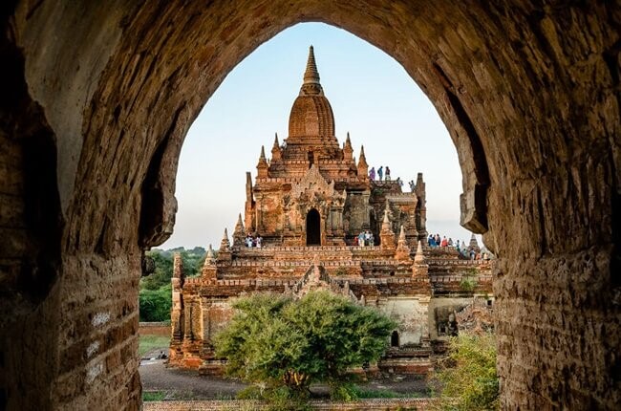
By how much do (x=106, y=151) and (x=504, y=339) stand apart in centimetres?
372

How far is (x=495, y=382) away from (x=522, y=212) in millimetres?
12576

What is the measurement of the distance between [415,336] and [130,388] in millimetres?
22570

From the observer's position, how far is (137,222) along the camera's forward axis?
20.2 ft

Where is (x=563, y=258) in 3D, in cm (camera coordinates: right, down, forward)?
(171, 36, 467)

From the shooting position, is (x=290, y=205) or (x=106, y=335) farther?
(x=290, y=205)

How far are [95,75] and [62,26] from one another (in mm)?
681

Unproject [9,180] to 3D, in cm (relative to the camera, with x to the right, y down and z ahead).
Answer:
(-162, -14, 372)

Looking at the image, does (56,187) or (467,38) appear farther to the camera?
(467,38)

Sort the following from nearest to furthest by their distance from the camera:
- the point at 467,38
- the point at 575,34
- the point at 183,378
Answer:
1. the point at 575,34
2. the point at 467,38
3. the point at 183,378

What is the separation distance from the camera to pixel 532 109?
4.73 metres

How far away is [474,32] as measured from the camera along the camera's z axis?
5.03 m

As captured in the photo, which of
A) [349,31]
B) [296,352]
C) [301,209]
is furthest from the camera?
[301,209]

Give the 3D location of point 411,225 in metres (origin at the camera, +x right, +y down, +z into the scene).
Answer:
(5.64, 1.10, 38.62)

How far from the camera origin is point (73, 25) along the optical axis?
3.60 meters

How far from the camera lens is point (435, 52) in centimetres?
609

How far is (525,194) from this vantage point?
527cm

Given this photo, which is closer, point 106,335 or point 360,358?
point 106,335

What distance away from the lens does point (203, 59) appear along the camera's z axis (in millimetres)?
6125

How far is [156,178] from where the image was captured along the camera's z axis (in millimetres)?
6320

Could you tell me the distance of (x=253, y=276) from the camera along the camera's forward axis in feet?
97.7

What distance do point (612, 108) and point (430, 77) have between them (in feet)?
10.4

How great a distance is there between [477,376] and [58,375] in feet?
47.7
